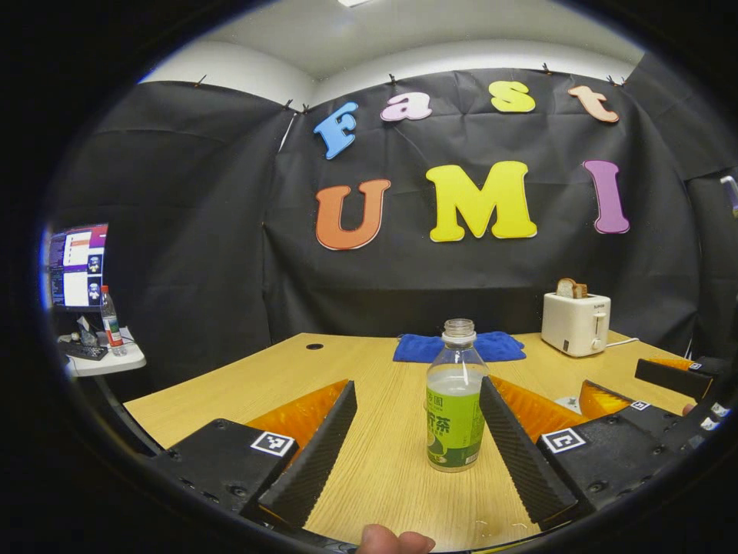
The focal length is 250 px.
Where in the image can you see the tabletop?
(377,492)

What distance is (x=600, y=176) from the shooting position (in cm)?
43.9

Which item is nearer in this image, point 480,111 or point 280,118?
point 480,111

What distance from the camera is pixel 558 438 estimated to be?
1.92 inches

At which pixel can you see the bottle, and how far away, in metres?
[455,400], 0.156 metres

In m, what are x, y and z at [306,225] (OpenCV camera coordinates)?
(-0.246, -0.223, 0.898)

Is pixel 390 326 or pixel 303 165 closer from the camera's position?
pixel 390 326

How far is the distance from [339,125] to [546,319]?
3.906 ft

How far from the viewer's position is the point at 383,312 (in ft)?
2.542

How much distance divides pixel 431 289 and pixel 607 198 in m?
0.680

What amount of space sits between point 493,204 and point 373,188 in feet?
1.334

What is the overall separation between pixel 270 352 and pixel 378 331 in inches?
14.17

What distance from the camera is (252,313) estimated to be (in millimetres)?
877

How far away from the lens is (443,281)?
27.10 inches

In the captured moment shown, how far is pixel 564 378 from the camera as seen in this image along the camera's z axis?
308mm

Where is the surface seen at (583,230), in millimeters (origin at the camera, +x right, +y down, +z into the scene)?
(634, -168, 507)

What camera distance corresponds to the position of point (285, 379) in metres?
0.453

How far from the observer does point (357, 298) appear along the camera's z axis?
2.623 feet
